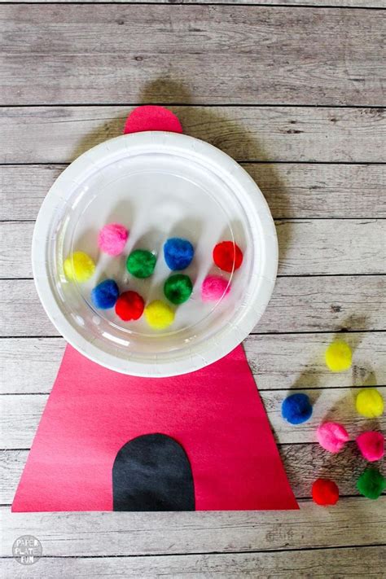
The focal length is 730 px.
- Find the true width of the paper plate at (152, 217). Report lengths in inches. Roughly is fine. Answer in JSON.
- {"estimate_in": 9}
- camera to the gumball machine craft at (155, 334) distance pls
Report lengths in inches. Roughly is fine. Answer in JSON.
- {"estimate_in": 27}
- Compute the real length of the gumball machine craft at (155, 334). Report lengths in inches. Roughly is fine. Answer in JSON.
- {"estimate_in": 15}
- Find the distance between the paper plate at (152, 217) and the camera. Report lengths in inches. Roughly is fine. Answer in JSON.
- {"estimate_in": 27}
